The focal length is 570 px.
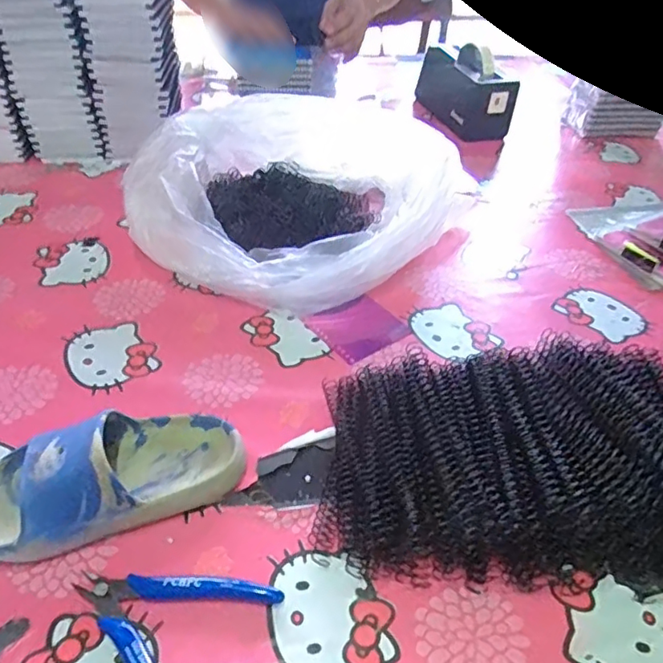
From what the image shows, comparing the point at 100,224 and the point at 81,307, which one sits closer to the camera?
the point at 81,307

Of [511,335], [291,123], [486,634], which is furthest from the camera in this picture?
[291,123]

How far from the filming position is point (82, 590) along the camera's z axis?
34.9 centimetres

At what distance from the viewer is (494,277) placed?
0.63 m

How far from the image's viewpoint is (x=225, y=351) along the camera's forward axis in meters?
0.52

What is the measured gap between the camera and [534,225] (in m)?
0.72

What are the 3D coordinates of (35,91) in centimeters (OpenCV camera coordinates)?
(-37.6, -30.6, 72.1)

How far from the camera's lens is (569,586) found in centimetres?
36.4

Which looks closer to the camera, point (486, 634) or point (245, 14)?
point (486, 634)

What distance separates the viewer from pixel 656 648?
34.1cm

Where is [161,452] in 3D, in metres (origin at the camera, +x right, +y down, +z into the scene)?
(-0.125, 0.089, 0.417)

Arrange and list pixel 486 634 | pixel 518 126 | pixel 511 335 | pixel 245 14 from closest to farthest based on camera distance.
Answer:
pixel 486 634 → pixel 511 335 → pixel 518 126 → pixel 245 14

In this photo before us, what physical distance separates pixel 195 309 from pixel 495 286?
318 mm

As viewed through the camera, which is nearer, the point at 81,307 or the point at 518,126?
the point at 81,307

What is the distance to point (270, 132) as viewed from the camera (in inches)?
27.27

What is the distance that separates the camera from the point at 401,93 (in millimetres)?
1088

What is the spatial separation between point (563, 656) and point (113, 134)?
75.9cm

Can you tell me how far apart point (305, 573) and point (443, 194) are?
406mm

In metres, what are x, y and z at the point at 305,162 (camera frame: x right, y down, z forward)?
(-0.032, -0.205, 0.689)

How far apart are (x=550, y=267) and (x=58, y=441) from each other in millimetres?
529

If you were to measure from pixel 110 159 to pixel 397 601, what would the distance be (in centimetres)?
68.2

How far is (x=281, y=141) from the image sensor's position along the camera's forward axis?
0.69m

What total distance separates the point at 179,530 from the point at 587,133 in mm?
887
